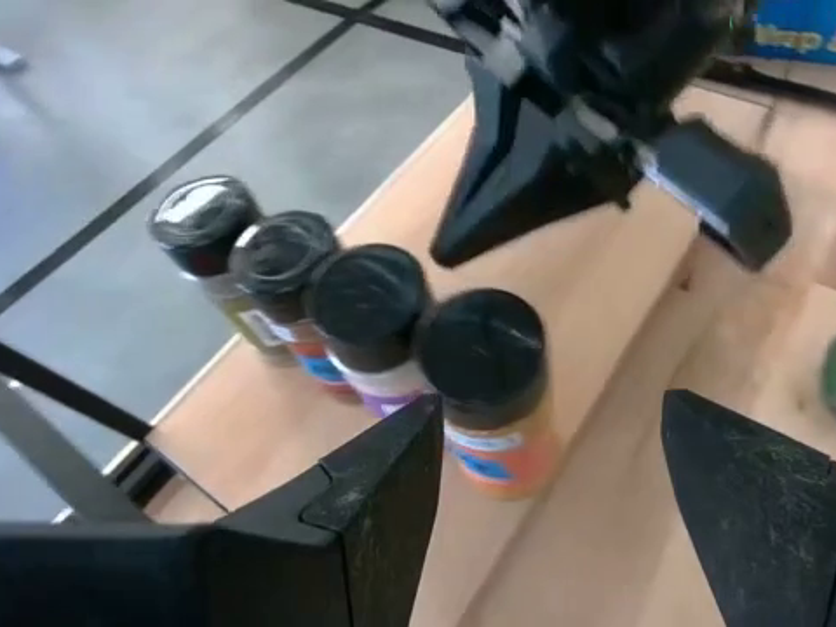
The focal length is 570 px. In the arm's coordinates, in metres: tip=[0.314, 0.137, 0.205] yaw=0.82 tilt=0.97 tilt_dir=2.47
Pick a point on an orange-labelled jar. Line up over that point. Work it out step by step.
Orange-labelled jar: at (483, 342)
Spot straight below the gripper: (568, 601)
Error right in the picture ≈ -0.021 m
Error up in the picture ≈ 0.053 m
Picture right, in the arm's axes = (cos(yaw), sin(yaw)) = (cos(0.82), sin(0.82)) = (0.682, 0.731)
Picture up, in the arm's axes = (-sin(yaw), cos(yaw)) = (-0.731, 0.682)
Move = error right · picture right + error up · picture up = -0.021 · (0.682, 0.731) + 0.053 · (-0.731, 0.682) = (-0.053, 0.021) m
Goal = tip + move = (0.314, 0.137) + (-0.053, 0.021) = (0.261, 0.158) m
Distance to move = √((-0.053)² + 0.021²) = 0.057 m
Lined up before moving (within 0.02 m)? 0.057 ≥ 0.02, so no
